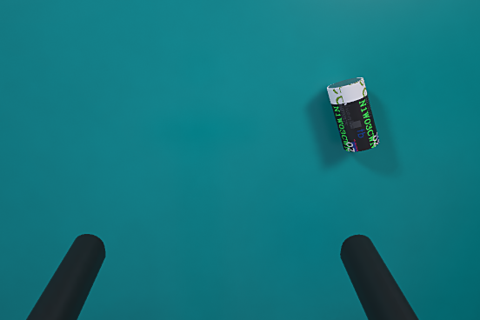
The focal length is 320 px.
The battery located at <353, 115>: lateral and vertical shift needed to align the TCP? (Unit: meters)
right: 0.093 meters / up: 0.016 meters

Please report the distance between the lens and the spot at <211, 153>. (Unit: meters)
0.250 meters

Before approaching the spot at <283, 115>, how far must I move horizontally and vertically to be lined up? (Unit: meters)
right: 0.047 meters / up: 0.008 meters

Lateral offset, tool tip to the spot at <211, 153>? (Unit: meters)
left: 0.009 meters

